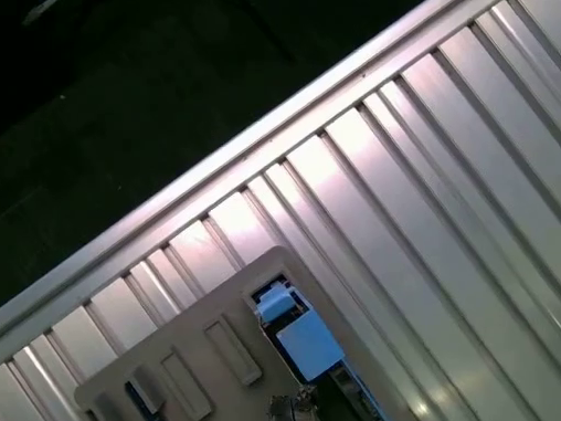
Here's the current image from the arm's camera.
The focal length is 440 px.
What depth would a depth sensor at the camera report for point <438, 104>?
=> 0.375 metres.
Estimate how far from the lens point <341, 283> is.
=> 0.359 metres.
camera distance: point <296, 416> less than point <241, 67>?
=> Yes.
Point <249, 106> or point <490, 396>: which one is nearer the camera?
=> Point <490, 396>.
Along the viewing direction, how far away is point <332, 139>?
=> 0.370 metres.
